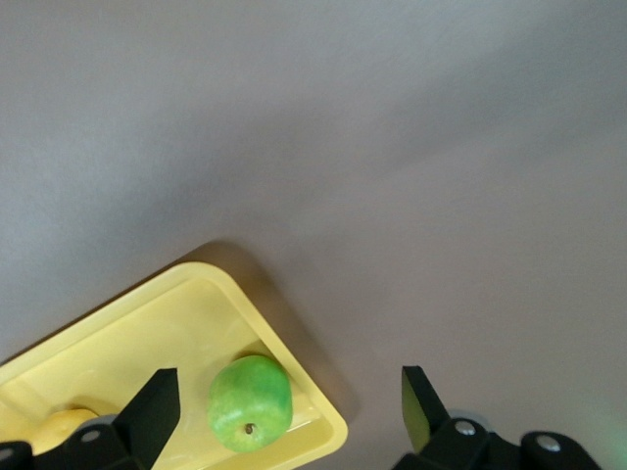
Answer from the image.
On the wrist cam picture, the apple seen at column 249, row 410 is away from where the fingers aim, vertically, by 4.3 inches down.
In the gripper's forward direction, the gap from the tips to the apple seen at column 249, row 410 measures 6.0 inches.
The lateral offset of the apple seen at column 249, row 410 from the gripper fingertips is 1.8 inches to the left.
